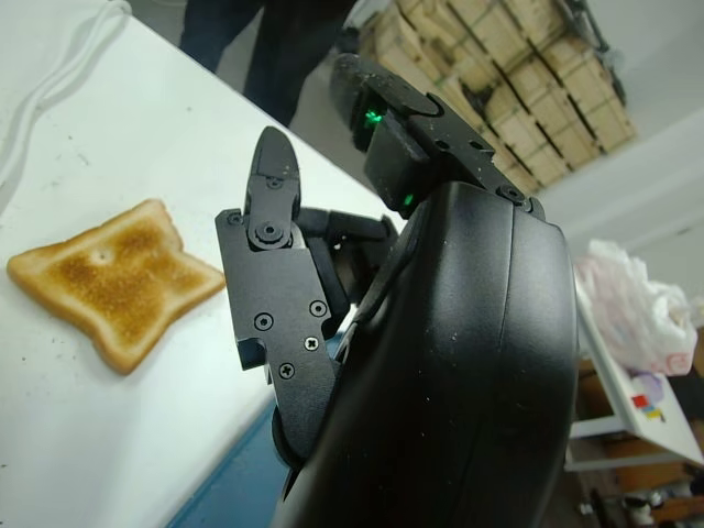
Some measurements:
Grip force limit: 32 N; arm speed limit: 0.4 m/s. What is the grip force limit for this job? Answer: 32 N
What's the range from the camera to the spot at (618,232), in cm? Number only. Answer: 281
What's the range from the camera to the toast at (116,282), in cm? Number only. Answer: 21
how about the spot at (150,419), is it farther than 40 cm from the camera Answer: nope
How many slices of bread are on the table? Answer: Just one
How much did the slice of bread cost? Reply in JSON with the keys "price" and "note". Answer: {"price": null, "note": "The price can't be told from the photo."}
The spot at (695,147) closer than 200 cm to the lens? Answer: nope
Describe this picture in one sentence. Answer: A black robotic gripper is held over a white table with a slice of toasted bread on it, while someone in dark trousers stands behind the table and wooden crates are stacked in the background.
